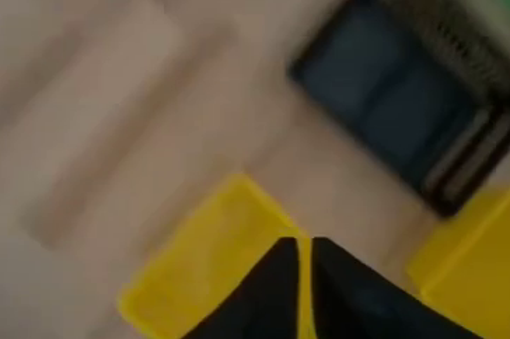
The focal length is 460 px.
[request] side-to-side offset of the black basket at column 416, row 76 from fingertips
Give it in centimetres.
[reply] About 9.8 centimetres right.
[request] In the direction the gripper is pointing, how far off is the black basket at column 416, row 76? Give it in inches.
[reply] Around 9.6 inches to go.
